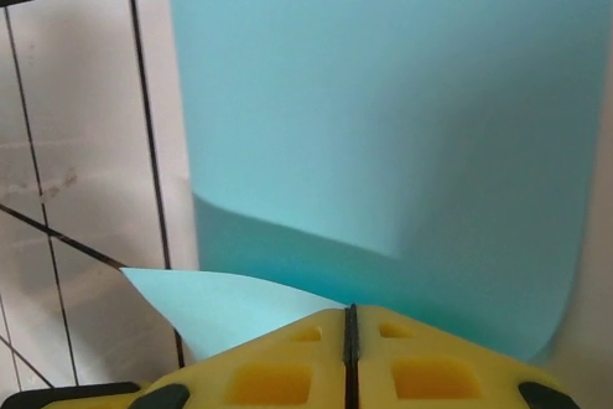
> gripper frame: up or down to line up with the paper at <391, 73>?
It's up.
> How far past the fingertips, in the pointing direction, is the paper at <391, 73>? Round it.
2 cm or so.
